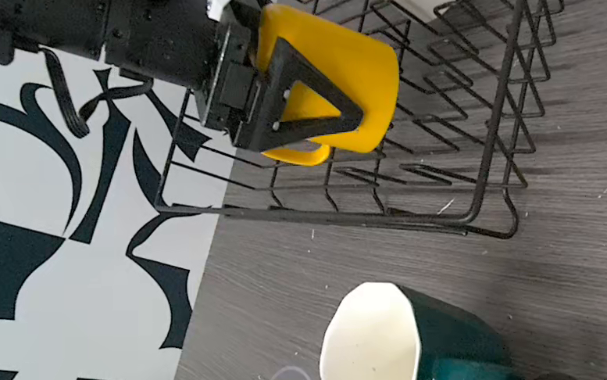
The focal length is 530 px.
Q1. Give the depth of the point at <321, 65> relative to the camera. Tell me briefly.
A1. The range from the camera to the point at <321, 65> is 372 mm.

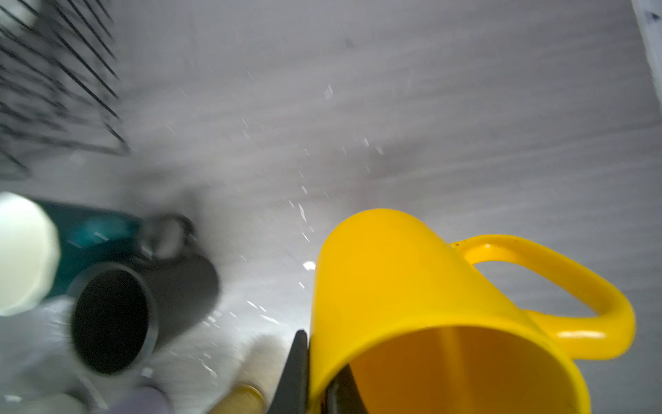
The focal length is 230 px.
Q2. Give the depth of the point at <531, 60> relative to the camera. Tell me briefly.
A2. The range from the camera to the point at <531, 60> is 243 mm.

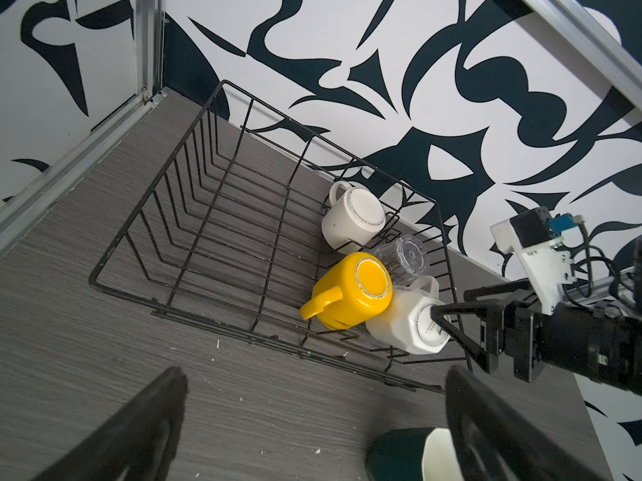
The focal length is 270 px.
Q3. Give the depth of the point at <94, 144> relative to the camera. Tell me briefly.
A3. The range from the camera to the point at <94, 144> is 421 mm.

